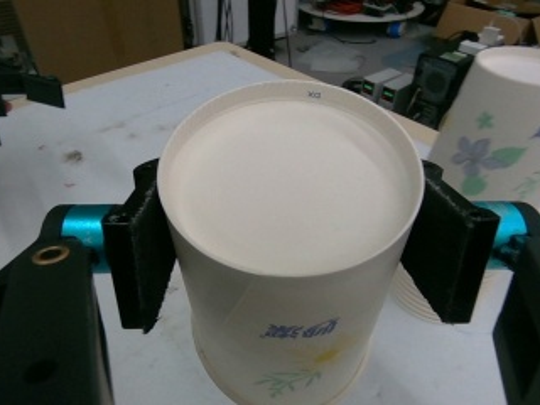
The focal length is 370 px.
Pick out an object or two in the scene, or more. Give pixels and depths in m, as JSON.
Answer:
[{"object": "paper cup", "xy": [289, 245], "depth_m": 0.078}]

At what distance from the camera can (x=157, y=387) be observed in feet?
0.762

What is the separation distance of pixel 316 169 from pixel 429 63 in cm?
163.7

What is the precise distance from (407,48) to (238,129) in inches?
112.24

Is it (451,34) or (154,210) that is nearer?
(154,210)

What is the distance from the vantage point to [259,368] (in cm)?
9.7

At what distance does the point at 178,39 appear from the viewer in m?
1.942

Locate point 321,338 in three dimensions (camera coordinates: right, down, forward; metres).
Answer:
(0.012, 0.032, 0.087)

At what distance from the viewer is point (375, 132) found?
9.8cm

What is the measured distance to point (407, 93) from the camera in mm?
1726

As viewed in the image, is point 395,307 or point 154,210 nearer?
point 154,210

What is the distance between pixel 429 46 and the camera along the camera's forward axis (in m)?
2.605

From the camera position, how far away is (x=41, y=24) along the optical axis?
1.517 m

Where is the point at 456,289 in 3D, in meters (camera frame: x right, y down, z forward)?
(0.041, 0.019, 0.083)

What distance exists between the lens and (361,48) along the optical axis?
2564 mm

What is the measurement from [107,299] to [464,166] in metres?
0.261

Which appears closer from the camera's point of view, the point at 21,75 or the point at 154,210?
the point at 154,210

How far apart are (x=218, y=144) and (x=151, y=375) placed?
0.667ft
